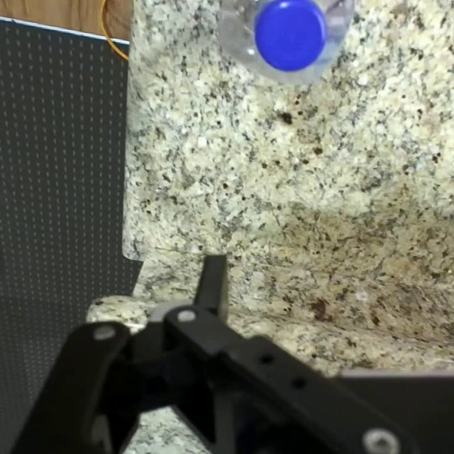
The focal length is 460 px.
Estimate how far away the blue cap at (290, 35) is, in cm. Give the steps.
True size: about 2.9 cm
Edge pixels: (255, 35), (326, 35)
Size in pixels = 326 - 255 = 71 px
Distance = focal length * true size / size in pixels = 460 * 2.9 / 71 = 18.8 cm
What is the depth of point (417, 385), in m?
0.09
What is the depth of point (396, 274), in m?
0.49
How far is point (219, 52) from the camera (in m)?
0.36
